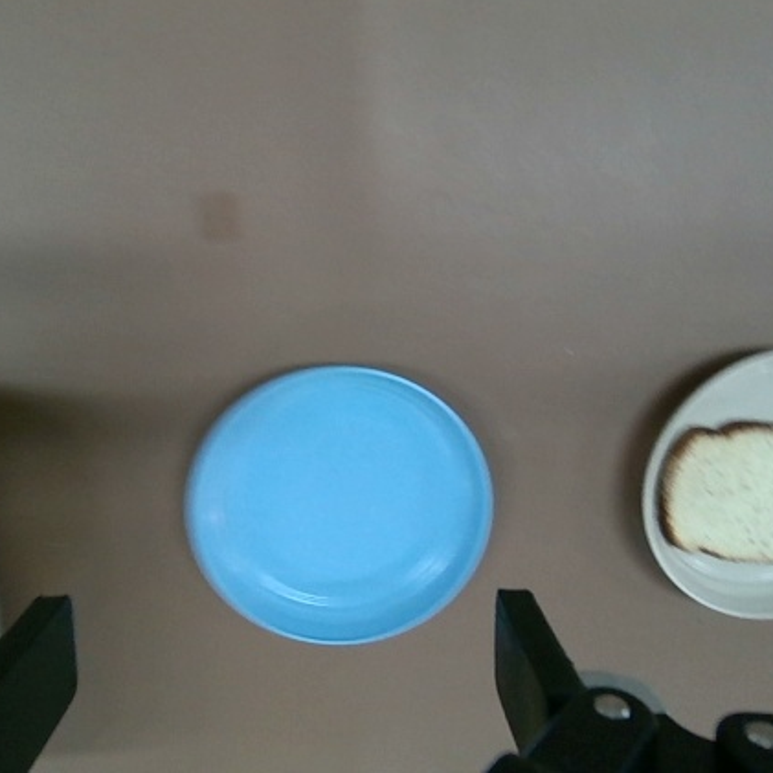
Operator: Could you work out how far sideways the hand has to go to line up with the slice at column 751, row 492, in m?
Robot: right by 0.299 meters
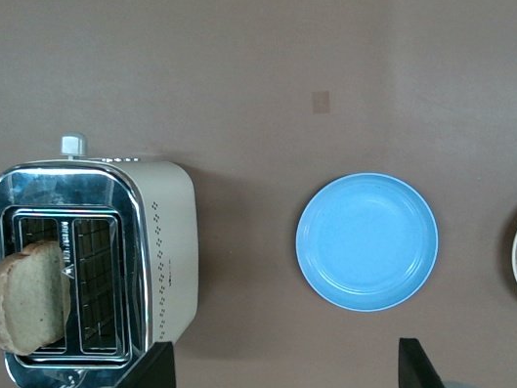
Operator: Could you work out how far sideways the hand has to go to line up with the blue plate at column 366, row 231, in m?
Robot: right by 0.087 meters
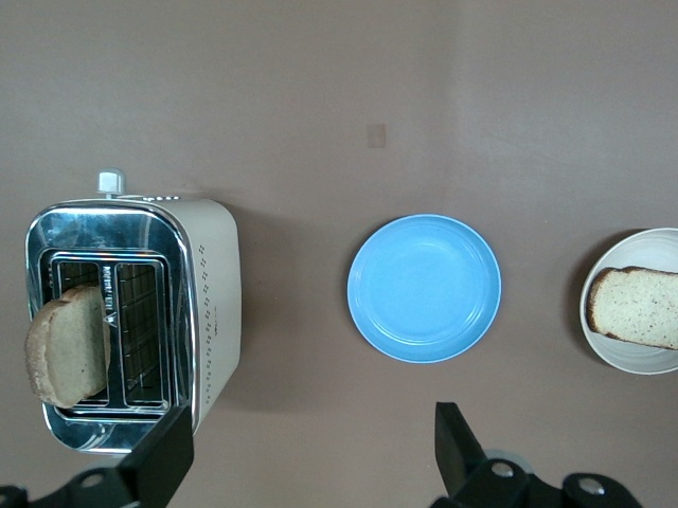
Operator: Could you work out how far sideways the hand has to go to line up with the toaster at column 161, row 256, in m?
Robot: left by 0.150 meters
